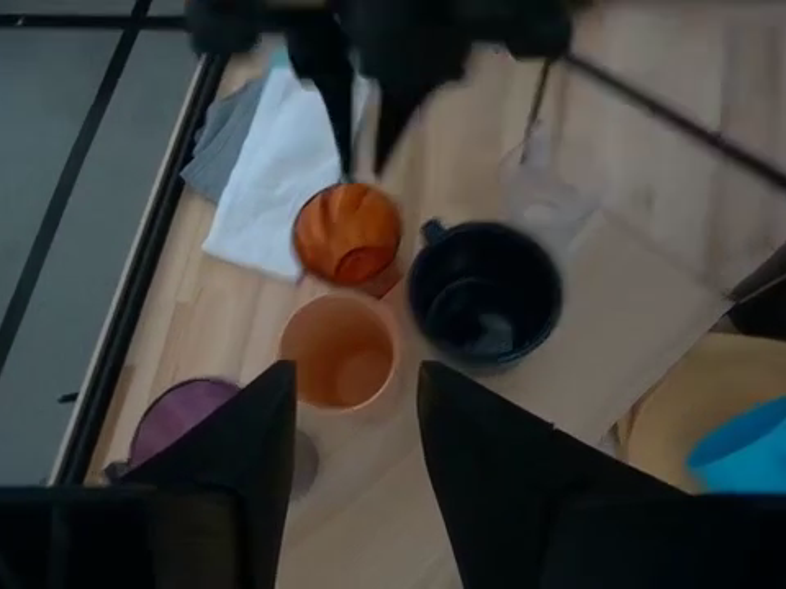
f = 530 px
Which way should the wrist camera pan, right or left, to push the bright blue mug out of the image soonest?
Left
Which way should the bright blue mug slide to reach the nearer side edge of the photo, left or right?
Right
Which side of the photo, bottom or top, should a crop start from so that the light orange cup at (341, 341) disappears before the bright blue mug?
Top
After rotating the image 180 degrees, would the bright blue mug be shown higher than the light orange cup?
Yes
